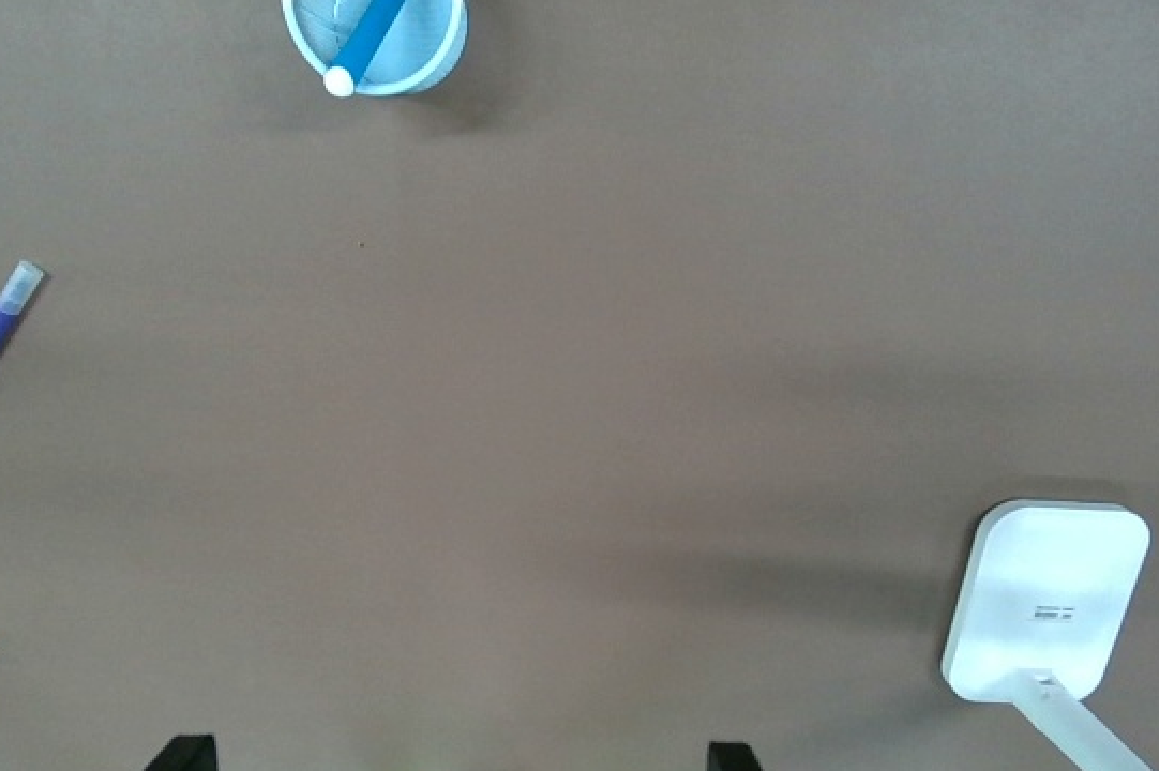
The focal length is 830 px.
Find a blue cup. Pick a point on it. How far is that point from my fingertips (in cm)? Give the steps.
Where the fingertips would meet: at (471, 759), depth: about 16.4 cm
Blue cup: at (446, 48), depth: about 41.7 cm
Forward = object depth - fingertip depth = 41.7 - 16.4 = 25.3 cm
Right of the fingertips: about -2.9 cm
Down from the fingertips: about -26.7 cm
Straight-line distance = sqrt(forward^2 + right^2 + down^2) = sqrt(25.3^2 + (-2.9)^2 + (-26.7)^2) = 36.9 cm
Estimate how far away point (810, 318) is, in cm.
55.9
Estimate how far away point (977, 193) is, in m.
0.529
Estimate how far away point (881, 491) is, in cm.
60.3
